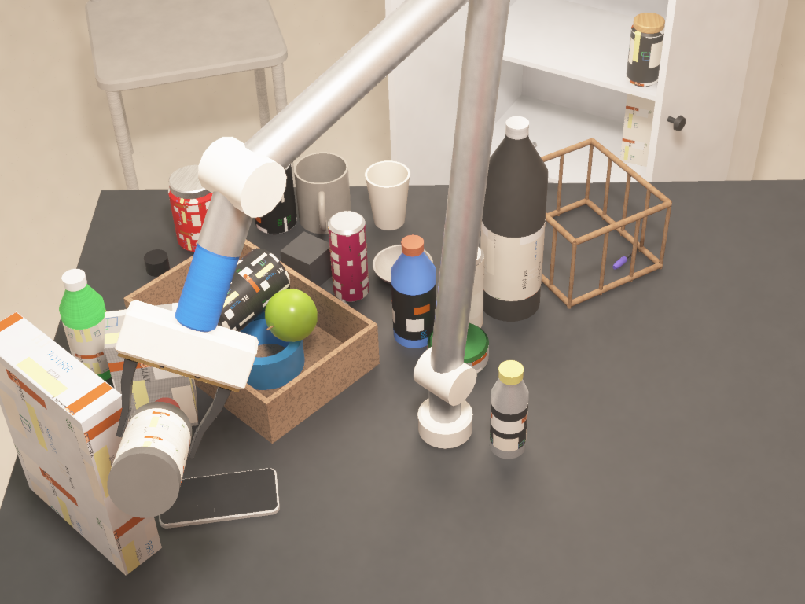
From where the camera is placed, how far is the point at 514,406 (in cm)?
151.5

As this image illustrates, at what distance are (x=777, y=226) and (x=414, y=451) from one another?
72.2 cm

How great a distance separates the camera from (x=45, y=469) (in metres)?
1.464

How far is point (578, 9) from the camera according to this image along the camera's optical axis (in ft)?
8.974

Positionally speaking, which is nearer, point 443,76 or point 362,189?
point 362,189

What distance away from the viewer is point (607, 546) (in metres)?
1.474

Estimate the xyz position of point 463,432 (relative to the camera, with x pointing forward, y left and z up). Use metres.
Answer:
(1.582, -0.078, -0.168)

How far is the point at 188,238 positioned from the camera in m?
1.881

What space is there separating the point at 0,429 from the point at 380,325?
1191 mm

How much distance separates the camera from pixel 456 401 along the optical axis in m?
1.541

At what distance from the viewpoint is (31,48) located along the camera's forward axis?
12.385ft

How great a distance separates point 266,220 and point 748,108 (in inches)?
44.11

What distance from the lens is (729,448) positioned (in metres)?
1.583

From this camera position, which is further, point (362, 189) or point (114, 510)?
point (362, 189)

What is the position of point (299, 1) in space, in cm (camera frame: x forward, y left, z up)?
(394.8, 33.1, 96.1)

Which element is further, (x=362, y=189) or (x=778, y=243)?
(x=362, y=189)

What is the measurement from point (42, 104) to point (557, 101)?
60.23 inches
